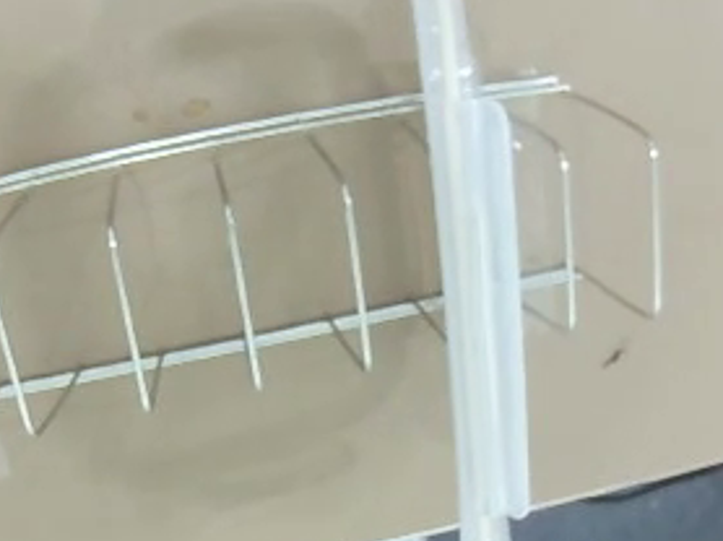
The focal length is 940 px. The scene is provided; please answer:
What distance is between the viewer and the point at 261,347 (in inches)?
16.03

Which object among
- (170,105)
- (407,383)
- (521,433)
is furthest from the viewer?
(407,383)

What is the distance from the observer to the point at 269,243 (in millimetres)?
399

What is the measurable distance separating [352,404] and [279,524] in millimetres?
69

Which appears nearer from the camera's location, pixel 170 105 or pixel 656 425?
pixel 170 105

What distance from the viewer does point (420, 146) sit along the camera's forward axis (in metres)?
0.40

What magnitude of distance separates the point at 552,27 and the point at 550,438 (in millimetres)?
190

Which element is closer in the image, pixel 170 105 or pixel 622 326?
pixel 170 105

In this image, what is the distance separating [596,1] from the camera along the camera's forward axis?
394 millimetres

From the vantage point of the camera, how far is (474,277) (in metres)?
0.26

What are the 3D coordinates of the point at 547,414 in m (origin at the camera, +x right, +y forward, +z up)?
(0.088, 0.436, -0.067)

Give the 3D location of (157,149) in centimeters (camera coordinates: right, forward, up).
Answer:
(-8.3, 38.1, 5.1)

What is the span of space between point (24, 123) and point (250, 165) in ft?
0.32

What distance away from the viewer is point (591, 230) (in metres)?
0.42

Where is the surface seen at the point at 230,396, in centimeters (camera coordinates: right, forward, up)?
(-5.8, 41.3, -5.5)

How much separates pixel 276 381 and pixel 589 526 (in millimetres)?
1309

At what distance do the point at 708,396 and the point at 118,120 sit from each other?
30.8cm

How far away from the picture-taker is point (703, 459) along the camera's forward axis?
0.46 metres

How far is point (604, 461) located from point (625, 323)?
0.07 metres

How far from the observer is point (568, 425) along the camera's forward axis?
0.44 meters

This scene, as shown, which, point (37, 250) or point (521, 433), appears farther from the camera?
point (37, 250)

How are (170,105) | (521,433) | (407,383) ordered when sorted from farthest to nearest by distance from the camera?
(407,383), (170,105), (521,433)

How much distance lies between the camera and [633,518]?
1.60m
